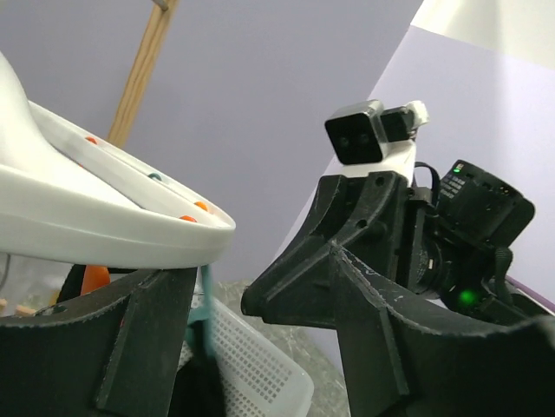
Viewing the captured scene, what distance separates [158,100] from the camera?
60.3 cm

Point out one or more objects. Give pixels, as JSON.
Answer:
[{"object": "teal clip", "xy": [205, 308]}]

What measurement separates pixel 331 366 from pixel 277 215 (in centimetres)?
44.2

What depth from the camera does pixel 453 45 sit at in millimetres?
849

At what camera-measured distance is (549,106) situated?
717 mm

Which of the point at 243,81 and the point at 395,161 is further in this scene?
the point at 243,81

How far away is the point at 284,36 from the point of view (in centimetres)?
70.1

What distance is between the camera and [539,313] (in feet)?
0.925

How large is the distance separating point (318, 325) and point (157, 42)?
0.428m

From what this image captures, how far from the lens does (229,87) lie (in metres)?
0.682

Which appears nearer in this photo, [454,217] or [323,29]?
[454,217]

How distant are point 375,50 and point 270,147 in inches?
15.24

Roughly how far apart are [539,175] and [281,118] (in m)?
0.574

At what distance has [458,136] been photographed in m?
0.817

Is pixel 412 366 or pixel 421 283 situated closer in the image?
pixel 412 366

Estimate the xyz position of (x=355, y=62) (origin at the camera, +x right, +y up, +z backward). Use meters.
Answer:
(0.204, 0.381, -0.872)

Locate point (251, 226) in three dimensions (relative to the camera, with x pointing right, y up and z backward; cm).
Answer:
(-7.1, -4.4, -95.7)

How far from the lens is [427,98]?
872 millimetres
